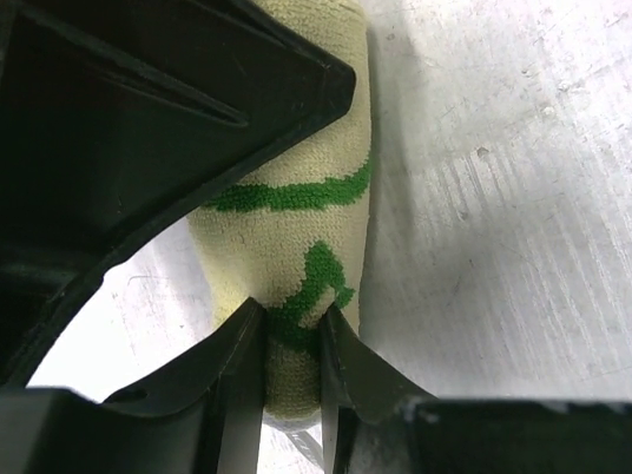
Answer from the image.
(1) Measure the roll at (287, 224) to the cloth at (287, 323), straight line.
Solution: 1.1 in.
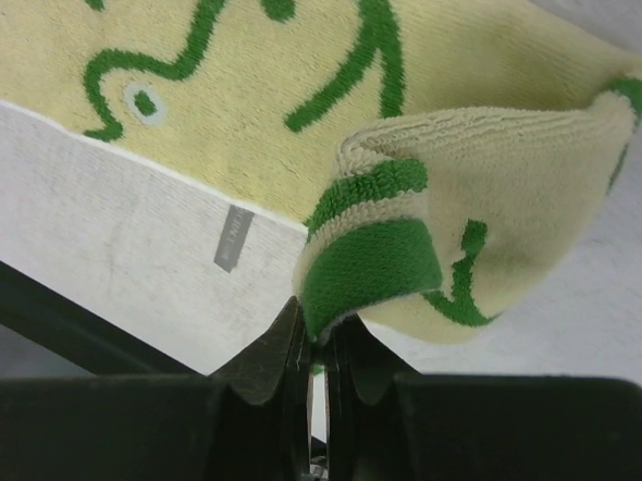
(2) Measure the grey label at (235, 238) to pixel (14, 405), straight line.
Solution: 8.1 in.
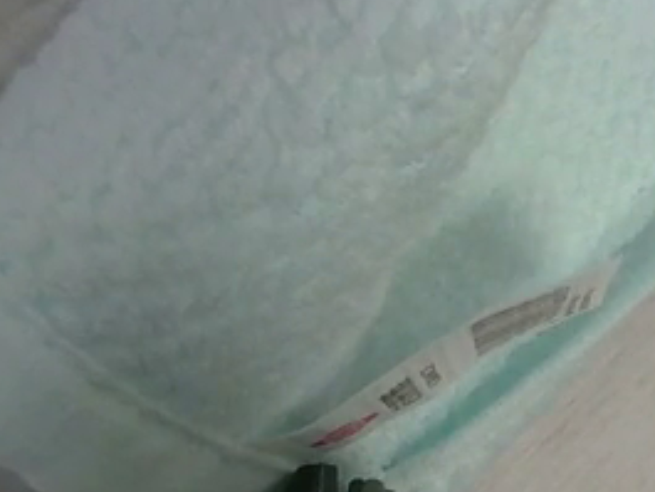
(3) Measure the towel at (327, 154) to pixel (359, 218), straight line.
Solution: 0.4 in.
